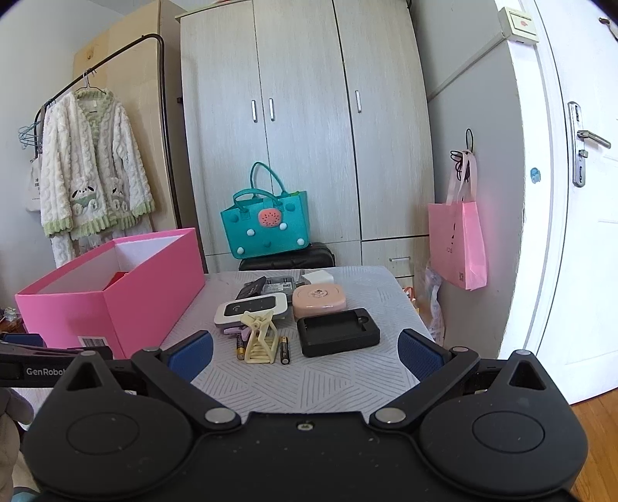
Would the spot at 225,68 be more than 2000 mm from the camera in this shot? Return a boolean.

False

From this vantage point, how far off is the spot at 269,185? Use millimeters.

1163

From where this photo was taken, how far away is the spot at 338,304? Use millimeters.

364

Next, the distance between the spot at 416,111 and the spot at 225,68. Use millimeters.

844

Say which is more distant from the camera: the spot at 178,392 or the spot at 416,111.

spot at 416,111

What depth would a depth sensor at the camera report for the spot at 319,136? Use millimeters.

1090

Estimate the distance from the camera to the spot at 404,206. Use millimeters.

1180

